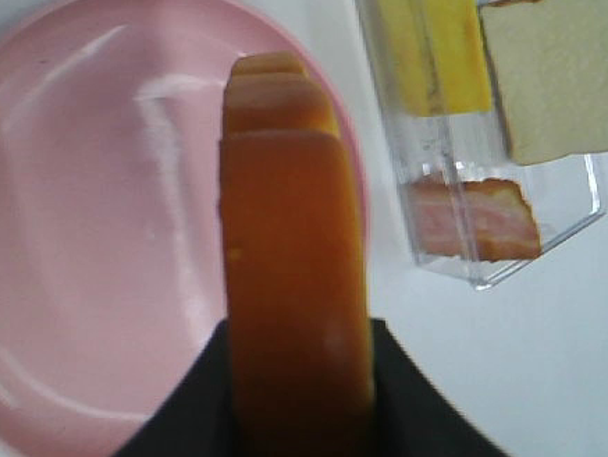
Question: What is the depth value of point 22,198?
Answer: 277 millimeters

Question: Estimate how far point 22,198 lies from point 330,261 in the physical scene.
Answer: 223 millimeters

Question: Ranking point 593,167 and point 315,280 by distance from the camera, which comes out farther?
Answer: Point 593,167

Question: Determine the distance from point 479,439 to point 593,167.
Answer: 416 millimeters

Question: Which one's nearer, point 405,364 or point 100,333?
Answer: Point 405,364

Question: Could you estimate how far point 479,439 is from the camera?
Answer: 82 millimeters

